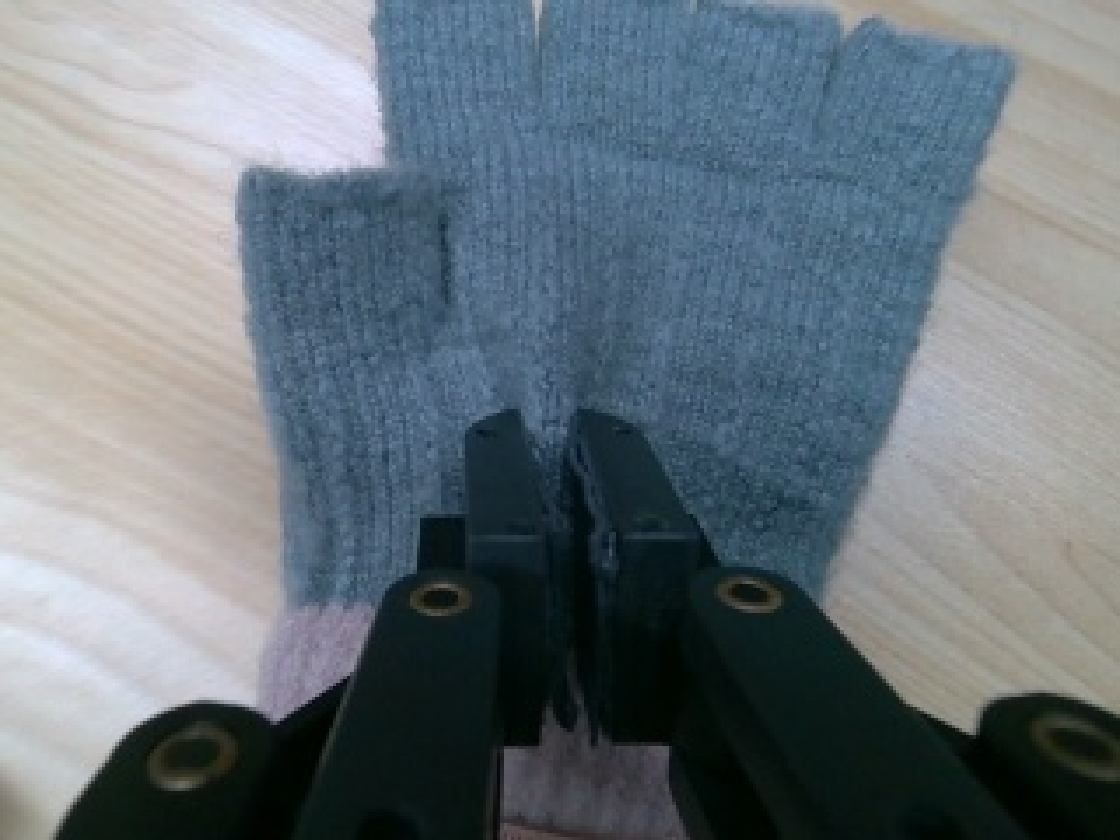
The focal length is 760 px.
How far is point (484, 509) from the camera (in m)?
0.08
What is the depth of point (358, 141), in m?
0.17
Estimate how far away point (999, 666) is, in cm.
15.6
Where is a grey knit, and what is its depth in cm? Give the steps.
Pixel: (708, 162)
Opposite edges: (391, 140), (919, 327)
Size in the image = sqrt((919 - 391)^2 + (327 - 140)^2) = 560 px
Actual size: about 11.6 cm
Distance = focal length * actual size / size in the image = 760 * 11.6 / 560 = 15.7 cm
